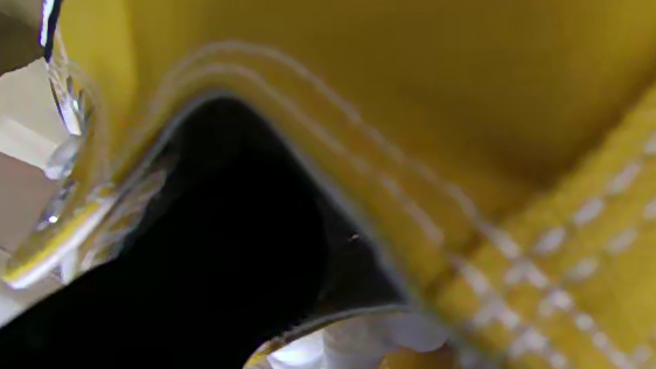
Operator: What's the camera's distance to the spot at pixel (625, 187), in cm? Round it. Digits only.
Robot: 4
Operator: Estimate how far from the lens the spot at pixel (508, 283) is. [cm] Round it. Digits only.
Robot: 4
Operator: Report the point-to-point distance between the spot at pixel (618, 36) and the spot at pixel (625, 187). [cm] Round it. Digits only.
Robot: 1
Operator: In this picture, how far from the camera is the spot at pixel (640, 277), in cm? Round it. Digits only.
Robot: 4
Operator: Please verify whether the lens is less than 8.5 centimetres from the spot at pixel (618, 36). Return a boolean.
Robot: true
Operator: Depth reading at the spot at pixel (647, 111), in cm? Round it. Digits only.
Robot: 4
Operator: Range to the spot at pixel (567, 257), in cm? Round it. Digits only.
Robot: 4
